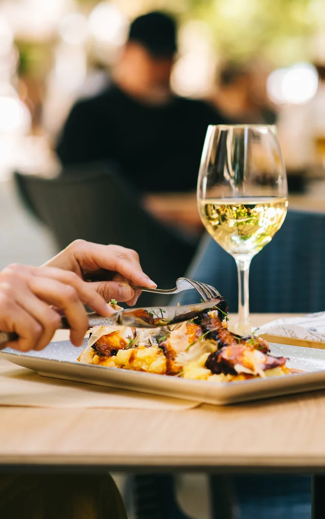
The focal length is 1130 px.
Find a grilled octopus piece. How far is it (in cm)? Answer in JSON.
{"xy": [240, 358], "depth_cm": 112.3}
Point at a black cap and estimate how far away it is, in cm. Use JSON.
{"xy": [155, 34], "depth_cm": 373.7}
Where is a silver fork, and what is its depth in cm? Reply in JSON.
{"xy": [186, 286], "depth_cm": 120.3}
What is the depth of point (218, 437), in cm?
102.5
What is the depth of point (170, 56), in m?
3.813
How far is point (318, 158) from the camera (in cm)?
382.8
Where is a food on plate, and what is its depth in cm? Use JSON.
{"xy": [186, 350], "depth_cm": 116.1}
